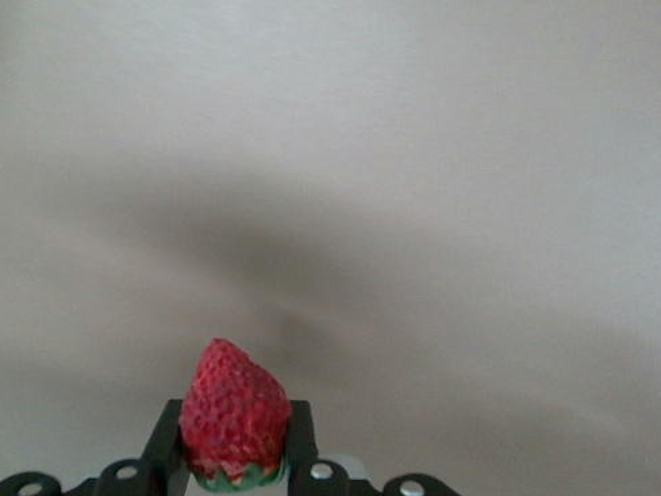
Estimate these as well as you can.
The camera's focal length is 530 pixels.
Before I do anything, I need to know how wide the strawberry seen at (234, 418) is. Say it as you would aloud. three centimetres
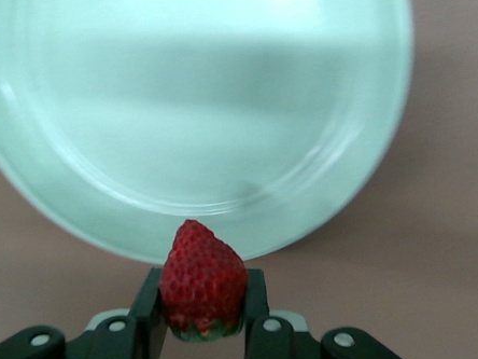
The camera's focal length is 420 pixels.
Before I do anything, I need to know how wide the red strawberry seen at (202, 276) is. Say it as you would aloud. three centimetres
